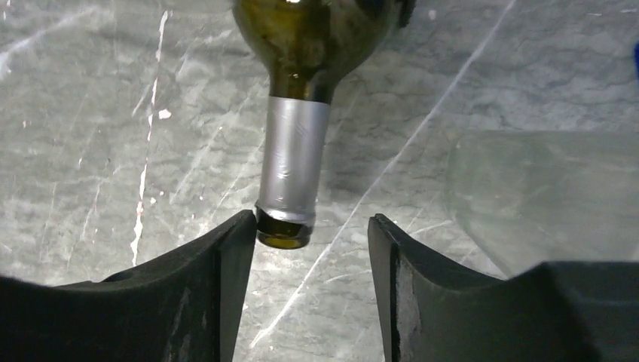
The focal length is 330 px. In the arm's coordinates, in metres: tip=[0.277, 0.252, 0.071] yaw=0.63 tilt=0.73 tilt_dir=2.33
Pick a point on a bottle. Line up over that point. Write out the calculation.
Bottle: pixel (311, 38)
Spot straight below the gripper: (313, 219)
Gap right in the image ≈ 0.001 m
Gap up in the image ≈ 0.077 m
Image right, in the arm's axes = (cos(yaw), sin(yaw)) = (cos(0.63), sin(0.63)) = (0.808, 0.589)
Image up, in the arm's axes = (-sin(yaw), cos(yaw)) = (-0.589, 0.808)
Move = gap right · image right + gap up · image up = 0.001 · (0.808, 0.589) + 0.077 · (-0.589, 0.808) = (-0.045, 0.063) m
Goal = tip + move = (0.277, 0.252) + (-0.045, 0.063) = (0.232, 0.315) m
Length of the move = √((-0.045)² + 0.063²) = 0.077 m
Lined up already (within 0.02 m)? 0.077 ≥ 0.02, so no
